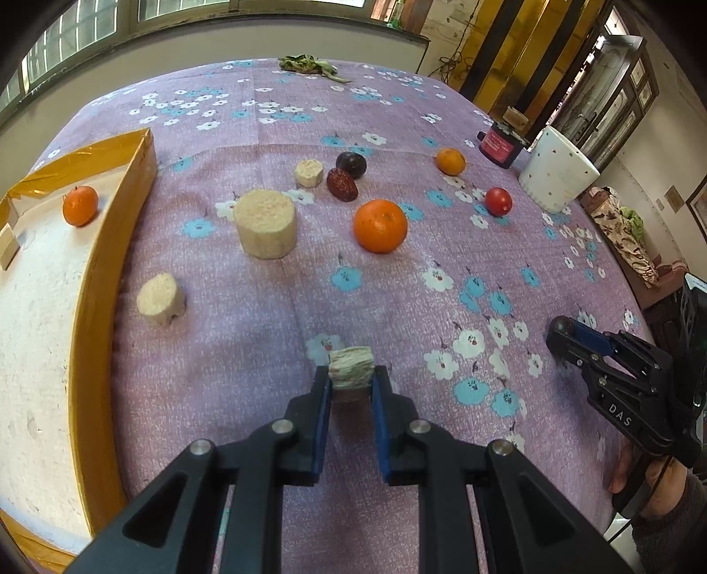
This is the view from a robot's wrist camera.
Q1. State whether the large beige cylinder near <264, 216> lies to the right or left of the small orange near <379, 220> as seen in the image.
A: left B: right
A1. A

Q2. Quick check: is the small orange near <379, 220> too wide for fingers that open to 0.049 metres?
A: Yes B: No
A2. B

